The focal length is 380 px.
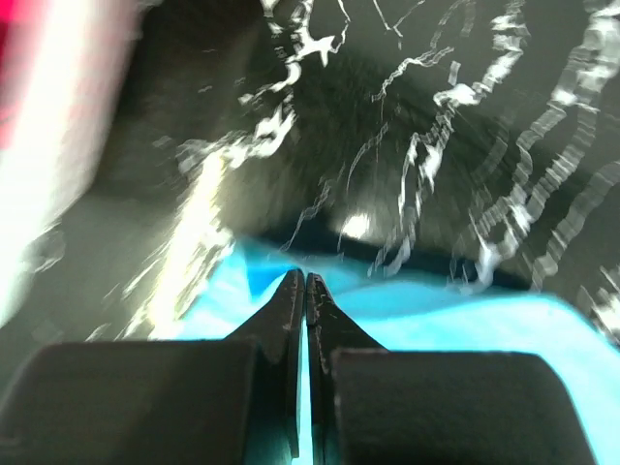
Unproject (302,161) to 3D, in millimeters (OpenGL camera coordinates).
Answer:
(-5, 42, -210)

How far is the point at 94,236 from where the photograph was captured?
220 mm

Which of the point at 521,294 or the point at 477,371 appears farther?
the point at 521,294

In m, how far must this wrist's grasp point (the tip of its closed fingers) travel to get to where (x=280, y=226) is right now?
0.077

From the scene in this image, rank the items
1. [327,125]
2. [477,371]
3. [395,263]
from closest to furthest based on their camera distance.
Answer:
[477,371] → [327,125] → [395,263]

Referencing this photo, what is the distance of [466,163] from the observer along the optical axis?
21.1 cm

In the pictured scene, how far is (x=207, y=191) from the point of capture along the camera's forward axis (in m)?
0.214

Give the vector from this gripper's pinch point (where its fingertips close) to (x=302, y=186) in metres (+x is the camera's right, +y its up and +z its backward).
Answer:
(-0.003, 0.047, -0.064)

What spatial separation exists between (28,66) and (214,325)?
0.167 meters

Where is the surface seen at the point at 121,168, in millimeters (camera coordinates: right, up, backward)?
(-106, 38, -210)

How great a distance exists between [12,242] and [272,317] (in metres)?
0.095

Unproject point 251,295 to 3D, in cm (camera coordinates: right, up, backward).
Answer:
(-3.6, -3.6, -22.7)

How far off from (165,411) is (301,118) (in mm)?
188

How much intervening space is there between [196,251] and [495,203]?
0.581 feet

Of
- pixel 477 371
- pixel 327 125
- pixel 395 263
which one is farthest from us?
pixel 395 263

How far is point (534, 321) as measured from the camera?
228mm

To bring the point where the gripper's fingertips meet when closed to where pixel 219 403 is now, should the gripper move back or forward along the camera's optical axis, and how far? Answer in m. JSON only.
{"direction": "back", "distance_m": 0.105}

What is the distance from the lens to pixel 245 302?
0.752 ft

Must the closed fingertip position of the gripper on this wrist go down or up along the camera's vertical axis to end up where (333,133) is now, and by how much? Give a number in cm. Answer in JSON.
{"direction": "up", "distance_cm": 7.5}

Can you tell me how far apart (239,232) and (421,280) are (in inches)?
4.46

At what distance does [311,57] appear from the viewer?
0.196m

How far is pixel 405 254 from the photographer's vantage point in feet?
0.739

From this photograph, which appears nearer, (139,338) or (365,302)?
(365,302)

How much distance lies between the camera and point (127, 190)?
213 mm

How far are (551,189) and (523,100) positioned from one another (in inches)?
2.12

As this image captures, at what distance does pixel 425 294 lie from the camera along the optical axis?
0.738 feet
